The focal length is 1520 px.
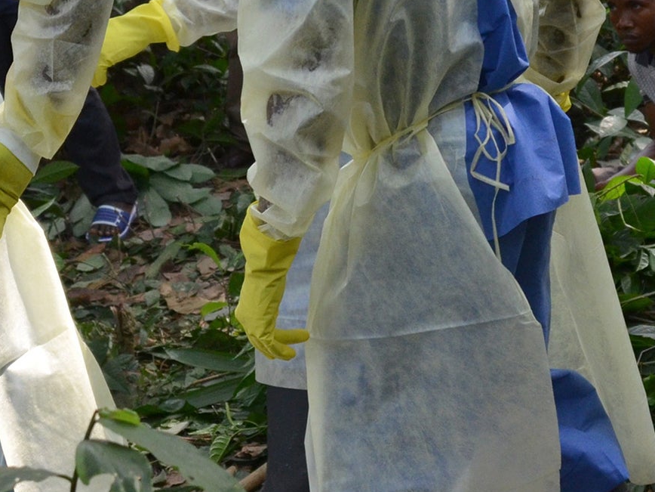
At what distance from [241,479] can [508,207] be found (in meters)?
1.49

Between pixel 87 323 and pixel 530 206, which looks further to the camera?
pixel 87 323

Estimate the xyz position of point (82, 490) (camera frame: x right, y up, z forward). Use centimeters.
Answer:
(-43, -43, 274)

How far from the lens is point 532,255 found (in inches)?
106

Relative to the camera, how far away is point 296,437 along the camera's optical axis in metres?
3.62

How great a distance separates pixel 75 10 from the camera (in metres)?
2.67

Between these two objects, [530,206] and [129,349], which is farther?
[129,349]

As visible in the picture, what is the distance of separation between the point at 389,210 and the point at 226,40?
167 inches

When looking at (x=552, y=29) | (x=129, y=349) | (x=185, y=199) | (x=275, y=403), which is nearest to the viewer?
(x=552, y=29)

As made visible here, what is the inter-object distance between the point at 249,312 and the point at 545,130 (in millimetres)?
611

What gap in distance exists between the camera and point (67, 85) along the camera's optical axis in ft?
8.95

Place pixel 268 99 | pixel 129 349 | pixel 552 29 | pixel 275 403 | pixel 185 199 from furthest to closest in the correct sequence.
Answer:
pixel 185 199
pixel 129 349
pixel 275 403
pixel 552 29
pixel 268 99

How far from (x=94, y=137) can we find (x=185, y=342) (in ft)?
4.11

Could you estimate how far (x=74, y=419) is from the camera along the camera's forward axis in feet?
9.07

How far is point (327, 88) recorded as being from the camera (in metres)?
2.41

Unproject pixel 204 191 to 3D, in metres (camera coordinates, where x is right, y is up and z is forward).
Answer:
(-0.47, 0.21, 5.87)

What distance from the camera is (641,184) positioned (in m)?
4.50

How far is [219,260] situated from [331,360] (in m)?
2.12

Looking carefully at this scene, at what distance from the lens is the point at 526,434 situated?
102 inches

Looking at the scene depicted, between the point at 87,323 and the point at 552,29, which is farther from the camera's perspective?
the point at 87,323

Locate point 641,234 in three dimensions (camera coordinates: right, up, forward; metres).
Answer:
(0.91, 0.03, 4.43)

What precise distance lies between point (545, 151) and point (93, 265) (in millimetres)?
3006

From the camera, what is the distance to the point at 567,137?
9.24ft
